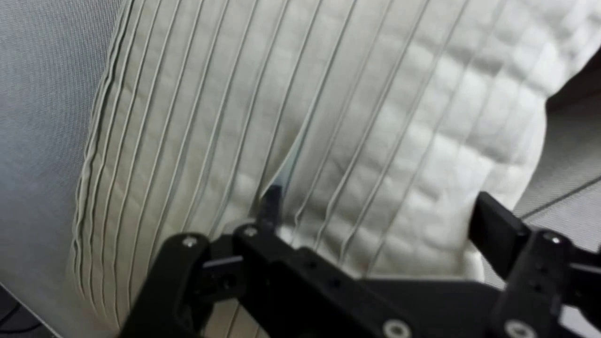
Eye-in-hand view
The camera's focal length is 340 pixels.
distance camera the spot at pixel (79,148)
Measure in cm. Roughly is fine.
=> 29 centimetres.
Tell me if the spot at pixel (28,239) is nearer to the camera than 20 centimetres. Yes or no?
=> No.
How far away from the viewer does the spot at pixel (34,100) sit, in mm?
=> 276 millimetres.
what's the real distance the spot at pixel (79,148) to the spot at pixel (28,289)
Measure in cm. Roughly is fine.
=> 17 centimetres.
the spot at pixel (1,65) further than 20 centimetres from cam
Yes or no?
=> Yes.
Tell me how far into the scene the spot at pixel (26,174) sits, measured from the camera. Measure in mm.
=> 294 millimetres.
